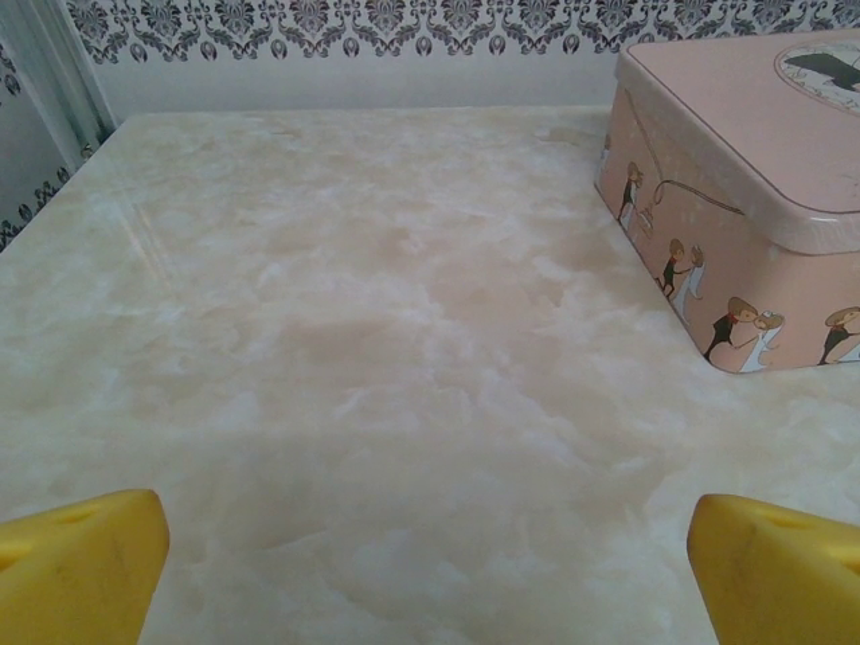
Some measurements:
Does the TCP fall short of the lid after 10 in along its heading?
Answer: Nope.
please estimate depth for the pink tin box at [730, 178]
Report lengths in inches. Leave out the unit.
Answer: 8.3
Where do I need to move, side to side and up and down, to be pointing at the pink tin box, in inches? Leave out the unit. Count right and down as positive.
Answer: [+4.8, -1.3]
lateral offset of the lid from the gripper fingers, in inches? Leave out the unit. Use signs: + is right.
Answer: +6.0
